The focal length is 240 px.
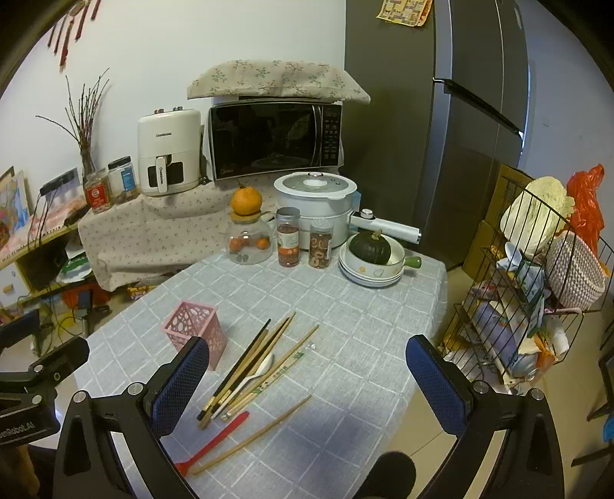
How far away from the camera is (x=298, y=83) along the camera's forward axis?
569 millimetres

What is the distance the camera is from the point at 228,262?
0.62 meters

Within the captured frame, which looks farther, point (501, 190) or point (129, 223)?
point (501, 190)

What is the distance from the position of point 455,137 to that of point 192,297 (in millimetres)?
889

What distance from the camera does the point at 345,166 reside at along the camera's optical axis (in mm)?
1056

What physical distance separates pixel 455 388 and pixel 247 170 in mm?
769

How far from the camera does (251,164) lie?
69.1cm

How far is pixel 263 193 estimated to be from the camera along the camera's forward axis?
0.81m

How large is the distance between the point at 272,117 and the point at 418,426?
3.290 ft

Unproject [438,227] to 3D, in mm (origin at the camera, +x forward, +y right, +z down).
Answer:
(769, 478, -156)

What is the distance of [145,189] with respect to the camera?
24.99 inches

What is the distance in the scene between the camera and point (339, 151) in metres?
0.79

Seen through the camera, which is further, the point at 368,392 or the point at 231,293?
the point at 231,293

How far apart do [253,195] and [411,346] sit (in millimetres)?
537

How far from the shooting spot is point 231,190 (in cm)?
74.4

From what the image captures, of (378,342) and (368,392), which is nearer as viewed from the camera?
(368,392)

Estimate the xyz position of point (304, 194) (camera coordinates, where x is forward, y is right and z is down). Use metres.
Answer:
(0.564, -0.009, -0.185)

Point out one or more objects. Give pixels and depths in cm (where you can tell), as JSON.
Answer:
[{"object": "single wooden chopstick", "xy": [255, 435], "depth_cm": 28.3}, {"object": "pink perforated holder", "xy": [217, 343], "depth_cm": 37.9}, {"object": "white spoon", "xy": [255, 376], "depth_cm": 35.9}, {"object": "wire rack", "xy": [529, 307]}, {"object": "red spoon", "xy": [215, 441], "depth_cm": 26.7}]
